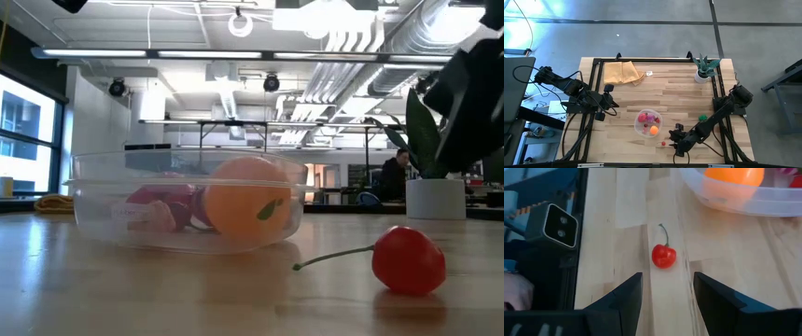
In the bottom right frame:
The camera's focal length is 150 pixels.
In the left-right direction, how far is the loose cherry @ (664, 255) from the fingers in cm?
left 0.2 centimeters
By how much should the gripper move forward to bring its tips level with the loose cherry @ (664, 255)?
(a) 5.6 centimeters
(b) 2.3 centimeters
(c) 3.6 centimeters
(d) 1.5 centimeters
a
